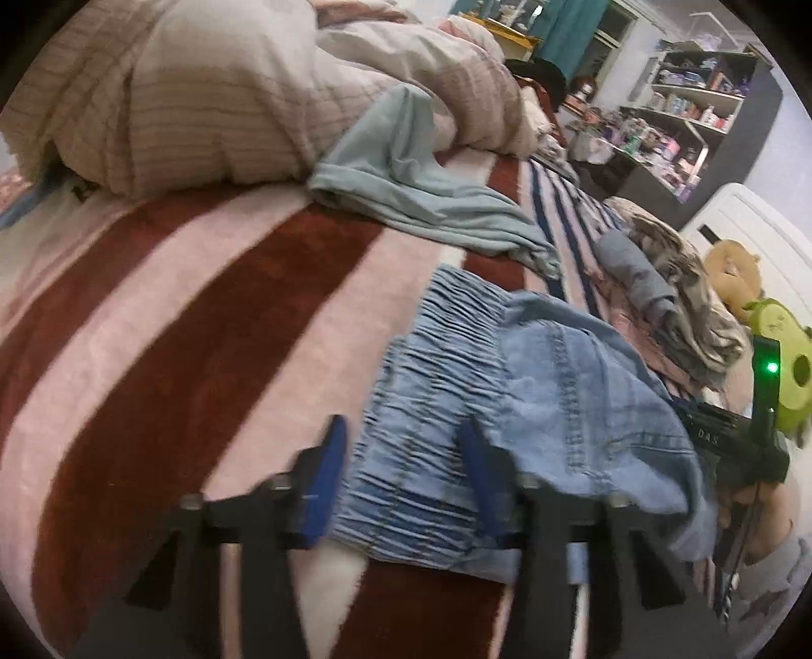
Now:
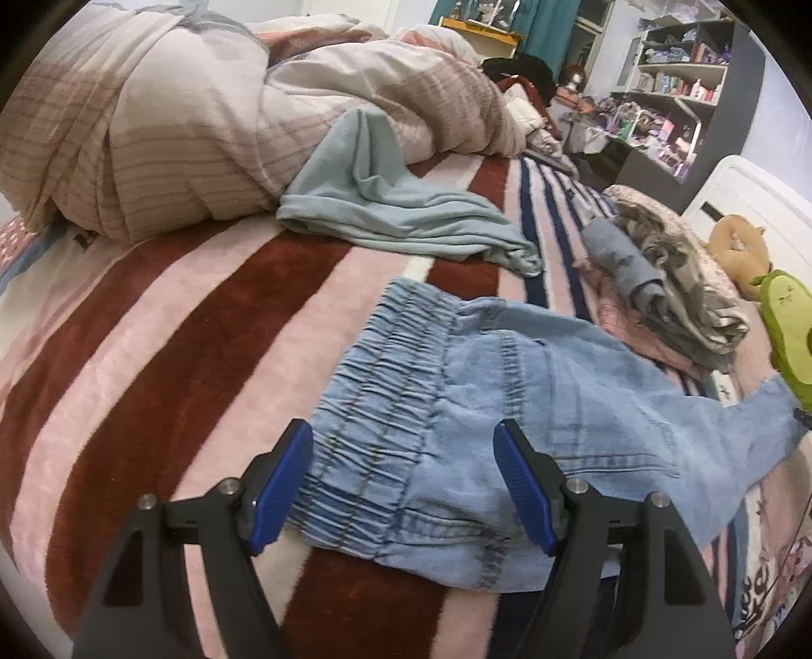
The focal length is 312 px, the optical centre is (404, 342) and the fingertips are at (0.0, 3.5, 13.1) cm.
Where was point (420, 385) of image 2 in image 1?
[487, 381]
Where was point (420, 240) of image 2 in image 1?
[453, 230]
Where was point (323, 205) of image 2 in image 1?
[361, 179]
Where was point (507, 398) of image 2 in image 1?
[561, 388]
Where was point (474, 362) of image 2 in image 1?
[527, 354]
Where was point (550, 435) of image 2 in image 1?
[607, 419]
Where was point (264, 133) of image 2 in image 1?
[312, 93]
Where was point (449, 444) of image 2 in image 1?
[516, 442]
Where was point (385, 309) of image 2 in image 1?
[437, 296]
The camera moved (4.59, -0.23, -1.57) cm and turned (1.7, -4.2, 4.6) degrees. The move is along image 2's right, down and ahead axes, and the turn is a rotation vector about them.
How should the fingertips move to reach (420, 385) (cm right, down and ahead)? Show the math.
In image 1: (487, 381)
Lens distortion: small
Without the rotation = (487, 381) rotated by (-1.7, 4.2, -4.6) degrees = (516, 384)
Disparity in x = 516 − 420 = 96 px
Pixels from centre = 516 − 404 = 112 px
Depth = (focal length × move right − pixels from centre × move ahead) ÷ disparity = (312 × 4.59 − 112 × (-1.57)) ÷ 96 = (1432.08 − (-175.84)) ÷ 96 = 1607.92 ÷ 96 = 16.7 cm
Right of the camera = (x − centre x) × depth ÷ focal length = (420 − 404) × 16.7 ÷ 312 = 0.9 cm
Down from the camera = (y − centre y) × depth ÷ focal length = (385 − 342) × 16.7 ÷ 312 = 2.3 cm
From the fingertips = (right, down, depth) − fingertips = (0.9, 2.3, 16.7) − (0.0, 3.5, 13.1) = (0.9, -1.2, 3.6) cm
Between the fingers? no
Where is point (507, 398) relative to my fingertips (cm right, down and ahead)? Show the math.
In image 1: (561, 388)
Lens distortion: too large to triangulate
Estimated depth ≈ 15.8 cm
Right of the camera ≈ 5.5 cm
Down from the camera ≈ 3.0 cm
From the fingertips = (right, down, depth) − fingertips = (5.5, 3.0, 15.8) − (0.0, 3.5, 13.1) = (5.5, -0.5, 2.7) cm
Between the fingers? no
